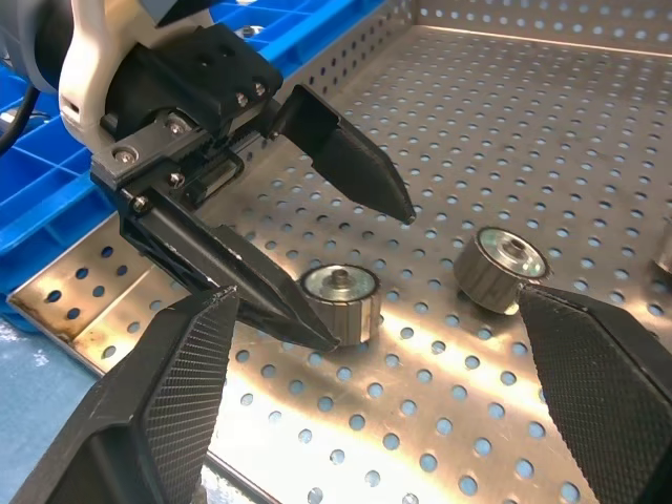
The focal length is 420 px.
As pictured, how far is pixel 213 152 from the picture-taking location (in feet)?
0.512

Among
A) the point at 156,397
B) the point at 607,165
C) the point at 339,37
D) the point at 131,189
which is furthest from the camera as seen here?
the point at 339,37

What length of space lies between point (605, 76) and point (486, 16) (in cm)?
13.1

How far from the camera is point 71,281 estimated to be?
210 mm

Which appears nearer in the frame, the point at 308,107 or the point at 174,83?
the point at 174,83

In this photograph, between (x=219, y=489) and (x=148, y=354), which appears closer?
(x=148, y=354)

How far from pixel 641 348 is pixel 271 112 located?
0.155m

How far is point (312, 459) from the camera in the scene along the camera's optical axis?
6.64 inches

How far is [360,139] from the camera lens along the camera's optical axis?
0.184m

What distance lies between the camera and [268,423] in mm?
180

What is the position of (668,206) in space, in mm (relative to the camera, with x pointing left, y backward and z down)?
(-207, -250, -28)

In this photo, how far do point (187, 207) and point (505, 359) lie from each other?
0.153 m

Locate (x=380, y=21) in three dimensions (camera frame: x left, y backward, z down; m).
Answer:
(-0.052, -0.404, -0.225)

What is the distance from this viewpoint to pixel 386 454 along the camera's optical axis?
6.63 inches

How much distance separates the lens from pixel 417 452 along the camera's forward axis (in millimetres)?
168

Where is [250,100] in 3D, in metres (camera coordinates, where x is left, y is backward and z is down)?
(0.028, -0.151, -0.055)

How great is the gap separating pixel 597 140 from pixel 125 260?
0.325 m

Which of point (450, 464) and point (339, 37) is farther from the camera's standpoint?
point (339, 37)

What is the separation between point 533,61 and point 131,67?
36.8 cm

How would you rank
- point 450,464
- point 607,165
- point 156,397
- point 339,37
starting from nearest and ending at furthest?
point 156,397, point 450,464, point 607,165, point 339,37

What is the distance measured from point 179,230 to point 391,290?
0.125 metres

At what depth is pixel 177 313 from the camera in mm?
80

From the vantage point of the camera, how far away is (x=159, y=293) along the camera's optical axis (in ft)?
0.763
